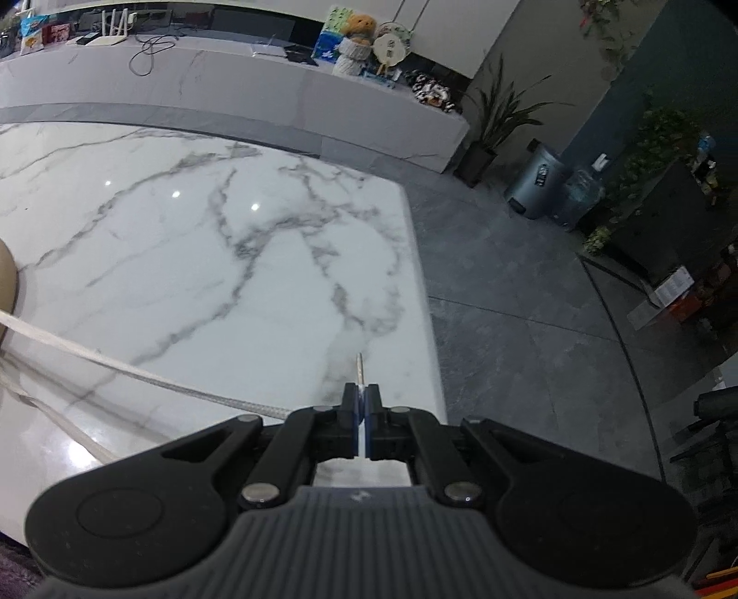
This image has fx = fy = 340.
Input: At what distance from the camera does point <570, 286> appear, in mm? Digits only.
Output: 1529
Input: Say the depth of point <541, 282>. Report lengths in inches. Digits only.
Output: 56.1
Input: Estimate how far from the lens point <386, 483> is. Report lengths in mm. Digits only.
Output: 275
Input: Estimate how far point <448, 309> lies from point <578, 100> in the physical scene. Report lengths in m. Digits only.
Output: 1.613
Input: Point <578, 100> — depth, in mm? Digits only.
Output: 1442
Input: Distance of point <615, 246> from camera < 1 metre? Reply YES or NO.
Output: NO
